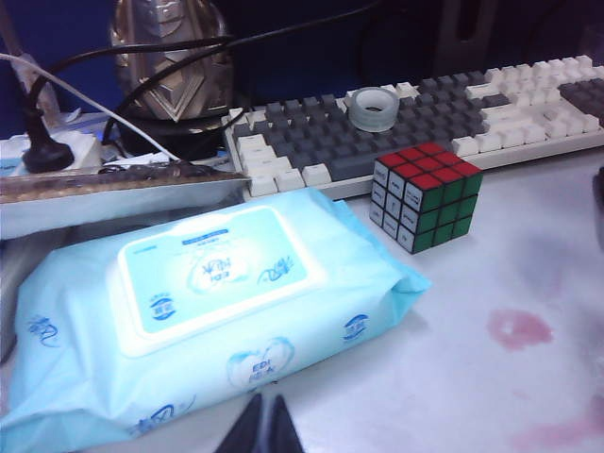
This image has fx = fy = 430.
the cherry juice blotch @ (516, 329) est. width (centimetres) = 3.7
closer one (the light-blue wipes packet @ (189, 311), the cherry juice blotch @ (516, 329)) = light-blue wipes packet
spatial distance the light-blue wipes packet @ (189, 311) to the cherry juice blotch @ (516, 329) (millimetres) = 194
